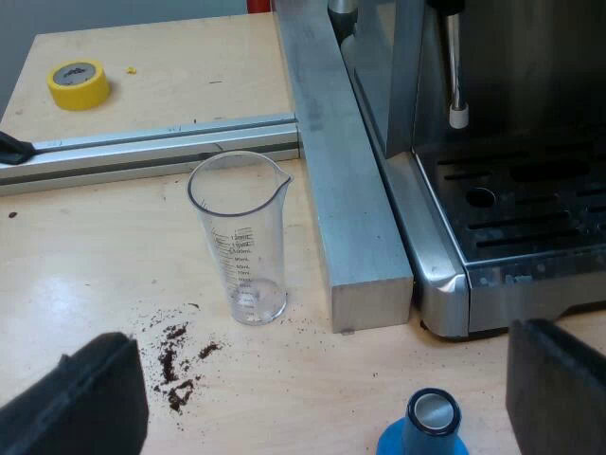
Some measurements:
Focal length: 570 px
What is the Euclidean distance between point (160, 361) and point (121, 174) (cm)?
Best guess: 19.3 cm.
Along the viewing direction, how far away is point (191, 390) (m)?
Around 0.356 m.
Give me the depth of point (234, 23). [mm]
That's 675 mm.
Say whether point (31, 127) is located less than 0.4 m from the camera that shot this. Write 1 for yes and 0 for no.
0
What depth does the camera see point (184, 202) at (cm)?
47.3 cm, roughly.
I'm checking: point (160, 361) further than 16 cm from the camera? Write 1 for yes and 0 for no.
1
